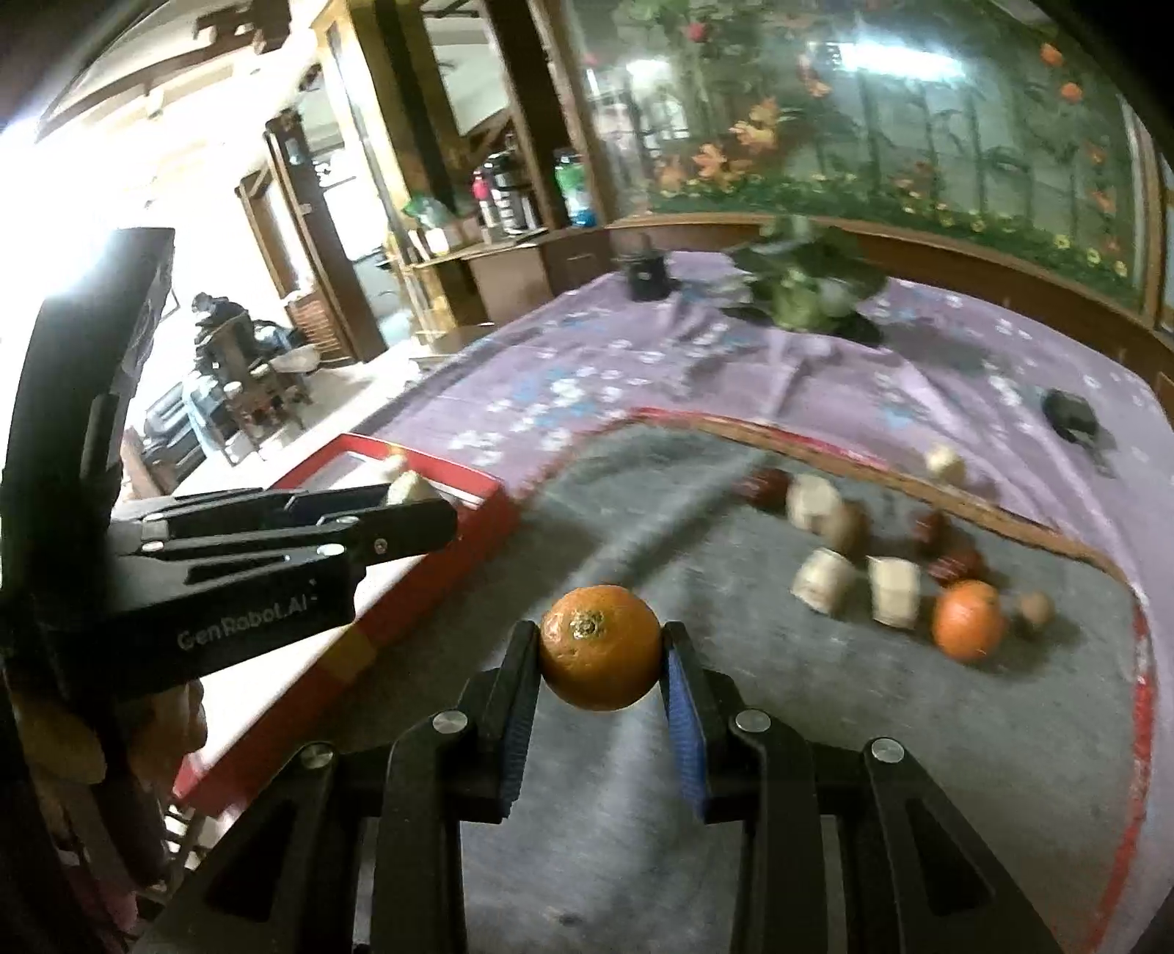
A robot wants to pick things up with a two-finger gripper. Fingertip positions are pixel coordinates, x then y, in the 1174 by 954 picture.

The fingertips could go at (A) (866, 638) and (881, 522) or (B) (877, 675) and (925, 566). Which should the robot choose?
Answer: B

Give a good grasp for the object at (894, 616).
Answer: [[841, 652], [922, 564]]

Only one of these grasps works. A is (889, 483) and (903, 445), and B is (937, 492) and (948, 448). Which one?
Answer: B

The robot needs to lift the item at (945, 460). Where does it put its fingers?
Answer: [[925, 492], [945, 443]]

